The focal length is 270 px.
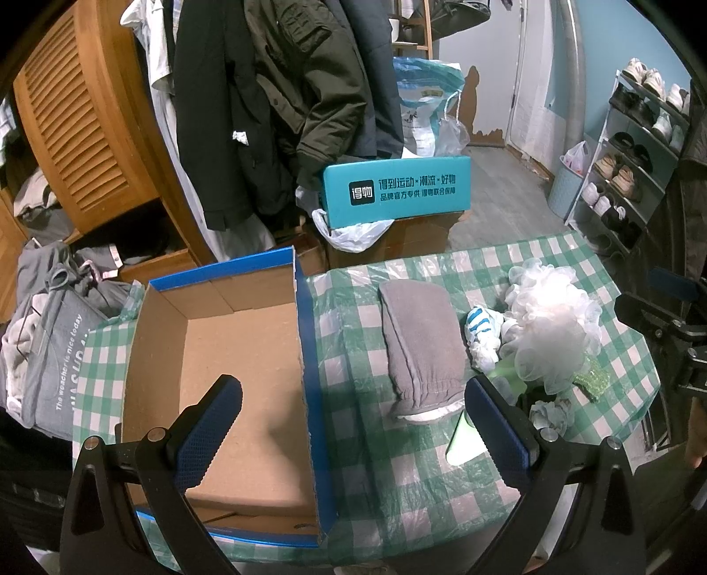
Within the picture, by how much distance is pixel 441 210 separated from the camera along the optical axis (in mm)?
592

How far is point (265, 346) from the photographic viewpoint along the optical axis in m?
0.37

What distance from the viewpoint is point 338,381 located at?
326mm

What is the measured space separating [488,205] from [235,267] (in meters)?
1.21

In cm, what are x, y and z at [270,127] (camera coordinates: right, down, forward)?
(-16.8, -35.0, 45.8)

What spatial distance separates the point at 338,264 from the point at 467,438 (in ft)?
1.78

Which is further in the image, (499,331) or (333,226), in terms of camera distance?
(333,226)

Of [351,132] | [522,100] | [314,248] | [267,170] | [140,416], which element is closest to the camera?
[140,416]

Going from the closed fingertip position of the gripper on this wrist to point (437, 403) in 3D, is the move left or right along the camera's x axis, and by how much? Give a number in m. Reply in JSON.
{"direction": "right", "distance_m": 0.091}

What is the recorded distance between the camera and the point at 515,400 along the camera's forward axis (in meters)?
0.29

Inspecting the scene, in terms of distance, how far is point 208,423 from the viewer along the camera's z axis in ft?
0.24

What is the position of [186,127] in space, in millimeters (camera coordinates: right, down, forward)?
(-344, -354, 400)

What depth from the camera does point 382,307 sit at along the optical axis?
38.4cm

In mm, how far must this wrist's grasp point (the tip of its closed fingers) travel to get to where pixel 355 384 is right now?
201

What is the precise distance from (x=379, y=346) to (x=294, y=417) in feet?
0.47

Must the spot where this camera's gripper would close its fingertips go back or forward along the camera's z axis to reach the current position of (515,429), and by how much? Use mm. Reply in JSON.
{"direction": "back", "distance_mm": 66}

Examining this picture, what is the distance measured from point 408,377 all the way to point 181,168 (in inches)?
26.48

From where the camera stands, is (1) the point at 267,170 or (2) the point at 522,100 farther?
(2) the point at 522,100

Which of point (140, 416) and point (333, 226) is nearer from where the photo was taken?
point (140, 416)

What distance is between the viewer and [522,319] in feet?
0.98

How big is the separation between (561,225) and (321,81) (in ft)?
4.30

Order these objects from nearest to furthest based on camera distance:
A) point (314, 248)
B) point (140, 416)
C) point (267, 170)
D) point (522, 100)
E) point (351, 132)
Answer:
point (140, 416)
point (351, 132)
point (267, 170)
point (314, 248)
point (522, 100)

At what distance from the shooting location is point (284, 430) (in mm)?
305

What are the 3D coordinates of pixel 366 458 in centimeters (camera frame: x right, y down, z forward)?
(1.6, 18.0, 26.7)

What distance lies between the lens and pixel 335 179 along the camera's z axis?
0.51 metres

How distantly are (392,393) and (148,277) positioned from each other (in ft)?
3.03

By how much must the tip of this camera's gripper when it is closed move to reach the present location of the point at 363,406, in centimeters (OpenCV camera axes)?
(1.4, 9.3, 17.1)
